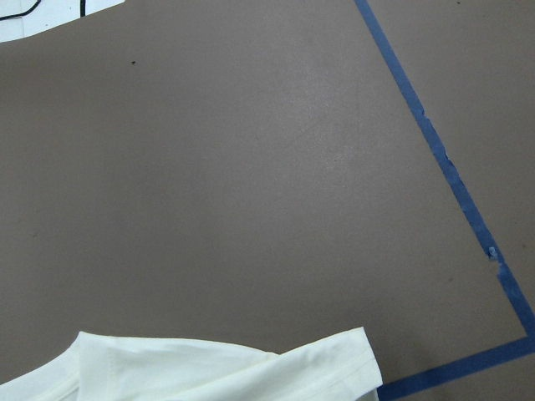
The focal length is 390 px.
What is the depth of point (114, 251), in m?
0.30
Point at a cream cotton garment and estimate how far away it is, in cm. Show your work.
Pixel: (103, 368)
Endpoints: (45, 364), (376, 364)
Apparent size = 376 − 45 = 331 px
Physical size ≈ 23.1 cm
Distance from the camera = focal length × physical size ÷ apparent size = 390 × 23.1 ÷ 331 = 27.2 cm
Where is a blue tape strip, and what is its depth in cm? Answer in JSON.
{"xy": [519, 348], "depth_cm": 24.1}
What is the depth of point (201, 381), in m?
0.26
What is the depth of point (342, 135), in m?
0.31
